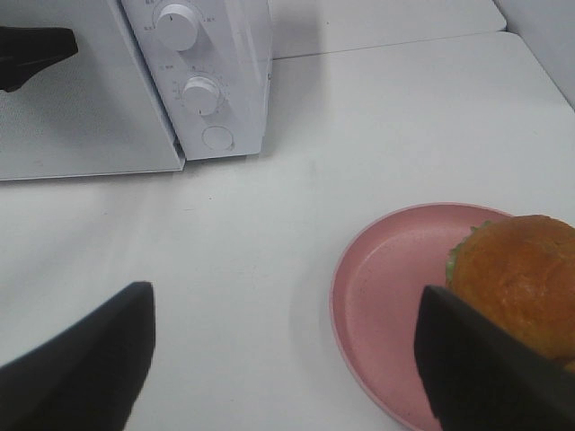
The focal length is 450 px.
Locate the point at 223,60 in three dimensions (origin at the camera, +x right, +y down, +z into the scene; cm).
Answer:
(-6.3, -13.3, 43.5)

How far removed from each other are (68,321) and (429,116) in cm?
44.9

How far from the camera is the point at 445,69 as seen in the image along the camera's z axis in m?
0.605

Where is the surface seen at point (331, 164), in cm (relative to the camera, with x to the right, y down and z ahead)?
(4.9, -3.9, 51.3)

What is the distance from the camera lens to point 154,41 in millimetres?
422

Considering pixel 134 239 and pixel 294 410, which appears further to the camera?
pixel 134 239

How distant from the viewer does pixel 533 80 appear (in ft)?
1.855

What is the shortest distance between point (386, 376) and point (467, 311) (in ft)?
0.858

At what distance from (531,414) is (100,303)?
16.63 inches

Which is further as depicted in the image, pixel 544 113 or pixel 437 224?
pixel 544 113

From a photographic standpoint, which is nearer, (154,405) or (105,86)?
(154,405)

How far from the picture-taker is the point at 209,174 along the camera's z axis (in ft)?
1.745

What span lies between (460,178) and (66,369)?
17.91 inches

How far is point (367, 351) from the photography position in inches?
13.96

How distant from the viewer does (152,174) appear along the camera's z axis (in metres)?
0.547

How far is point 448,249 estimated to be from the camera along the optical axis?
1.335 ft

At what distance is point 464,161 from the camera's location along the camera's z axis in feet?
1.600
